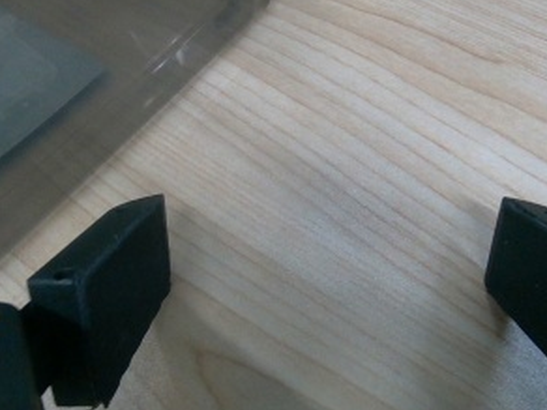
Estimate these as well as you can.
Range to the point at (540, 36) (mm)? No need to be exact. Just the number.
138

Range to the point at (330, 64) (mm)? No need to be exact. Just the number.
135

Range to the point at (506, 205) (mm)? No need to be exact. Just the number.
81

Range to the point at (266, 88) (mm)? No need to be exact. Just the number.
131

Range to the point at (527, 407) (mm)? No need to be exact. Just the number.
86

